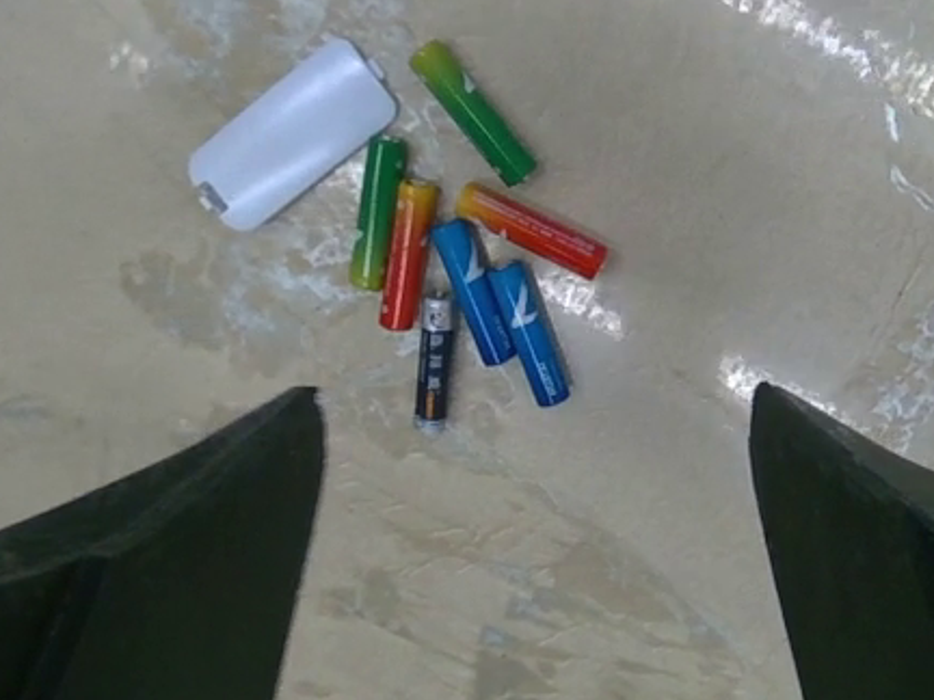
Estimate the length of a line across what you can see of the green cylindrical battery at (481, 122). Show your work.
Actual span ≈ 4.3 cm
Edges: (422, 47), (524, 176)
Apparent span = √((524 - 422)² + (176 - 47)²) = 164 px
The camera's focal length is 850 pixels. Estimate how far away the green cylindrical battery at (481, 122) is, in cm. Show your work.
Depth = focal length × actual span / apparent span = 850 × 4.3 / 164 = 22.3 cm
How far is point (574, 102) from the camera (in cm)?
22.8
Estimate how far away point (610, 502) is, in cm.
26.2
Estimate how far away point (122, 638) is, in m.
0.078
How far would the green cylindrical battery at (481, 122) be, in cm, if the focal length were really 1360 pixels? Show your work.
Depth = focal length × actual span / apparent span = 1360 × 4.3 / 164 = 35.7 cm
